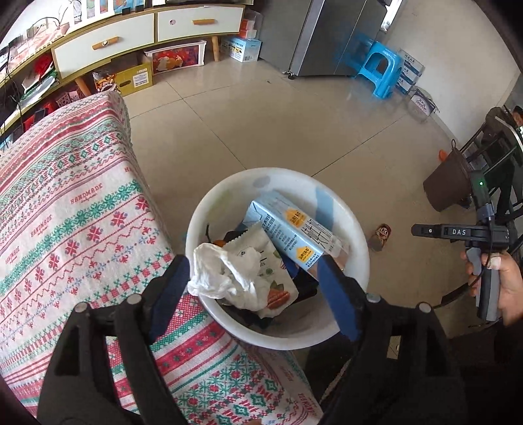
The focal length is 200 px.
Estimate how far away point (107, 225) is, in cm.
14.7
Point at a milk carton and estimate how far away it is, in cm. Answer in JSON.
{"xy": [290, 229], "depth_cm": 19.7}
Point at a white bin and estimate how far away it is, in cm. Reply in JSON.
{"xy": [356, 261], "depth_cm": 19.5}
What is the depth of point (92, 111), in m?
0.211
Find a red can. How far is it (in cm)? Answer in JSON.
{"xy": [380, 235], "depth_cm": 57.3}
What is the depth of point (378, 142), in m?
0.876
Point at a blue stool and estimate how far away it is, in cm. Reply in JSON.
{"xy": [380, 66], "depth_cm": 126.5}
